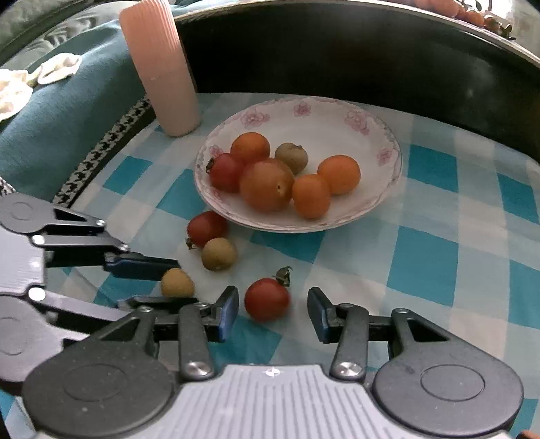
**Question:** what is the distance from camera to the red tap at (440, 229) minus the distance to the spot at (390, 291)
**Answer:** I don't see a red tap.

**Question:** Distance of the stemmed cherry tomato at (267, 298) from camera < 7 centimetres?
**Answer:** No.

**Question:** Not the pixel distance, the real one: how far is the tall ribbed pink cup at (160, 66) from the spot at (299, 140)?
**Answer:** 16.8 centimetres.

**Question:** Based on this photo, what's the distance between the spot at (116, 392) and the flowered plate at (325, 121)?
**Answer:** 26.7 centimetres.

